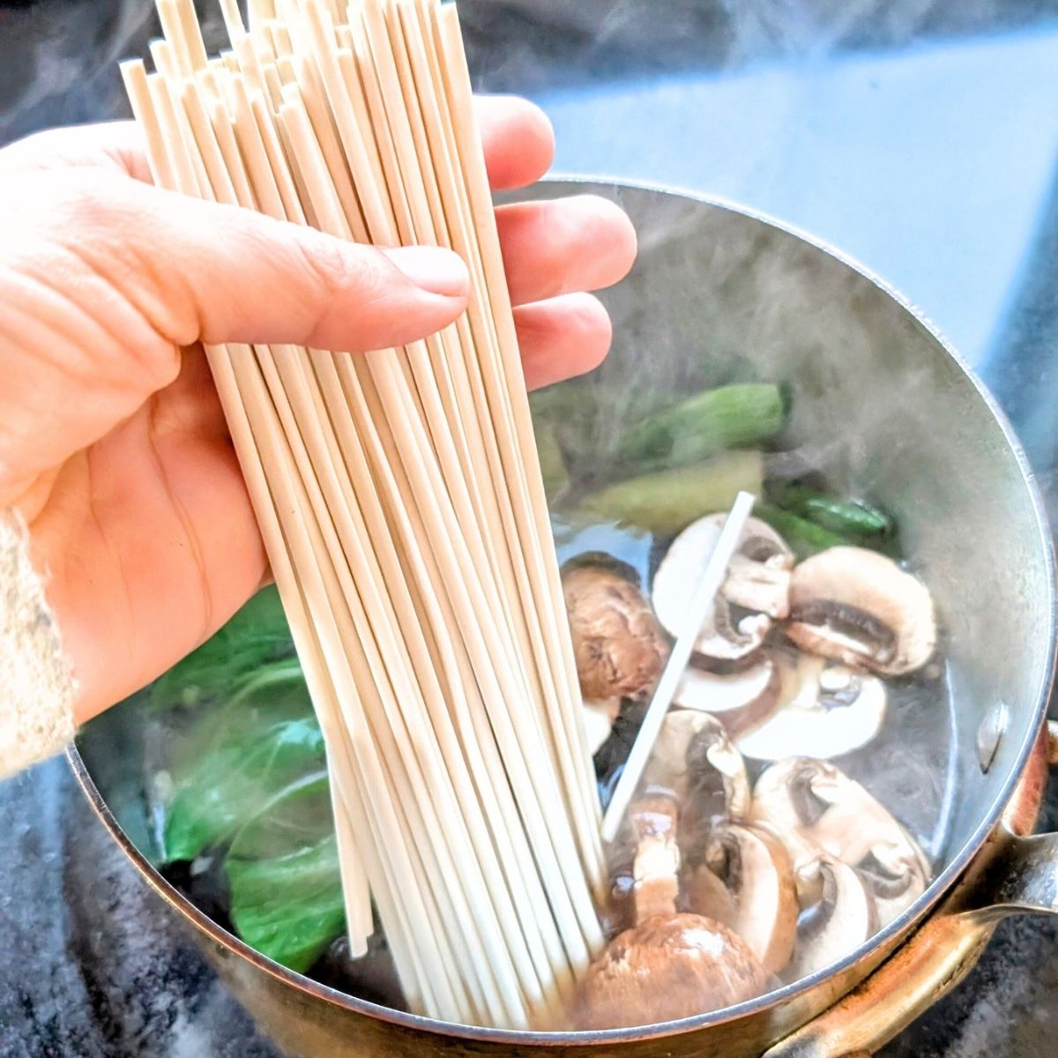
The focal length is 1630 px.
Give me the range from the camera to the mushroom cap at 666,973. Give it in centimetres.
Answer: 31.7 cm
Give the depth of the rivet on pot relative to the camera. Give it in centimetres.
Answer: 36.0 cm
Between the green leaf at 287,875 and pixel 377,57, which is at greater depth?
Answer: The green leaf at 287,875
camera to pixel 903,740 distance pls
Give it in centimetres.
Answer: 39.0 cm
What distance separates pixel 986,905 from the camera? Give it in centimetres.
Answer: 30.2 cm
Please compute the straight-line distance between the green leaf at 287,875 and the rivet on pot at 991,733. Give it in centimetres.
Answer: 15.8 cm
